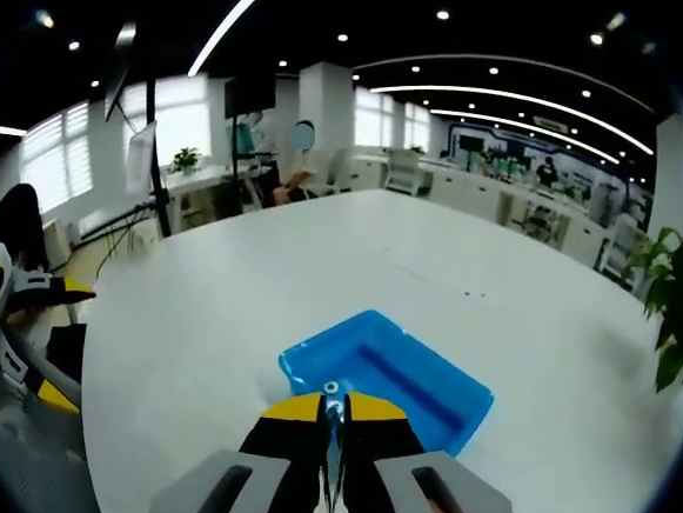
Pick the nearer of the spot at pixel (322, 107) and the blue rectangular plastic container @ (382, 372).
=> The blue rectangular plastic container @ (382, 372).
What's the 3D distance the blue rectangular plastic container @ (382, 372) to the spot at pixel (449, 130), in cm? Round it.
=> 696 centimeters.
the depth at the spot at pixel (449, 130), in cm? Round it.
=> 555 centimeters.
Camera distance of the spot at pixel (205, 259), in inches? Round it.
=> 19 inches.
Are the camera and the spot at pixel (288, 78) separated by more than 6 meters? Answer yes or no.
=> No.
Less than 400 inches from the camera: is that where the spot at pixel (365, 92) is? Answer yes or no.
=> Yes.
